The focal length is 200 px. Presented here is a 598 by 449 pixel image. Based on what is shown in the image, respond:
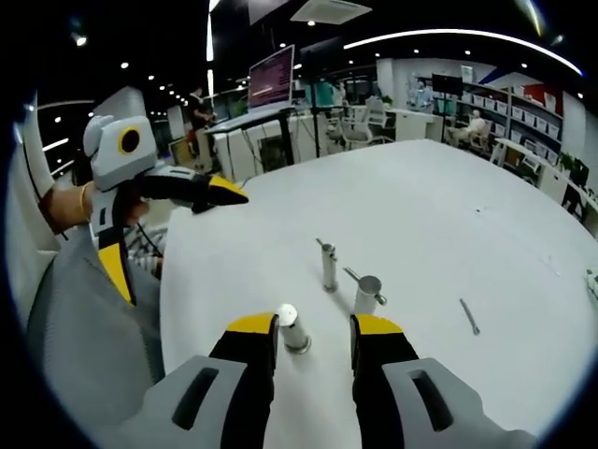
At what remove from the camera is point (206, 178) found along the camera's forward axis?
0.631 feet

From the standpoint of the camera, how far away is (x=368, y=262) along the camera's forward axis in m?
0.248

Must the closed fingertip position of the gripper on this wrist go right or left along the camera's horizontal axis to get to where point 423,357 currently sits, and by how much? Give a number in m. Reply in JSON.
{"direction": "right", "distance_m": 0.106}

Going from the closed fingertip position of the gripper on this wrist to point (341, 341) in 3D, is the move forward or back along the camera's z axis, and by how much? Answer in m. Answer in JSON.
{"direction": "forward", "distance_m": 0.043}

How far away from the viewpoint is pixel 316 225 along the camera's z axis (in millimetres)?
325

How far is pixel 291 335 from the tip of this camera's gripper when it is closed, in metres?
0.032

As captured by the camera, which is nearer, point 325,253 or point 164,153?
point 325,253

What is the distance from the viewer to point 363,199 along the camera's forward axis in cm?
37.8

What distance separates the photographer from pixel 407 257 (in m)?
0.244

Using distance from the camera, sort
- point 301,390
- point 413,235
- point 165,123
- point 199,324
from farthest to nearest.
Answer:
point 165,123 → point 413,235 → point 199,324 → point 301,390

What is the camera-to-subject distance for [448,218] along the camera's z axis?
0.300 metres

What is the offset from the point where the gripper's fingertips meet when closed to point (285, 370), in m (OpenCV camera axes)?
(-0.025, 0.070, 0.023)

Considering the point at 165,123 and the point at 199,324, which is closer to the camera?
the point at 199,324

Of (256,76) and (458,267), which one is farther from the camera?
(256,76)

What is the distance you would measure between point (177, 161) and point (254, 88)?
488.6cm

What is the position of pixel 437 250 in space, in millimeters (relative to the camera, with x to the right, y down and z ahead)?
(189, 31, 245)

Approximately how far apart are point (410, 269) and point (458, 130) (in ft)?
14.624

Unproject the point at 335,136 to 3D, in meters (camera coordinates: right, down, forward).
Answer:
(0.349, -1.177, 2.313)

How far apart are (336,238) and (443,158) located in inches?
23.86

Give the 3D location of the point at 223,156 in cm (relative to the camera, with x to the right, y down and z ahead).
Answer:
(-89.0, -75.8, 185.5)

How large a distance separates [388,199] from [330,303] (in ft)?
0.831

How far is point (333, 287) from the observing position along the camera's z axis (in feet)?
0.712

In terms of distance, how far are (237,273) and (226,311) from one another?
0.060 meters

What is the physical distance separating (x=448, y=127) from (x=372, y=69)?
10.171ft

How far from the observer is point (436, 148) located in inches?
27.70

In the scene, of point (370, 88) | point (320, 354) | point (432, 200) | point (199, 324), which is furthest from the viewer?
point (370, 88)

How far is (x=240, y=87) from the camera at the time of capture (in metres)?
4.092
